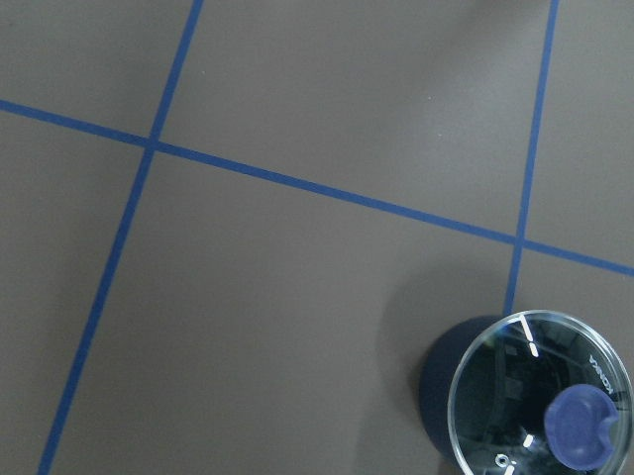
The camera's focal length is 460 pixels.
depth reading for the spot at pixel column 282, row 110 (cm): 48
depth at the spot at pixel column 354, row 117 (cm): 49
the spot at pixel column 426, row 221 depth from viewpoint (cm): 49
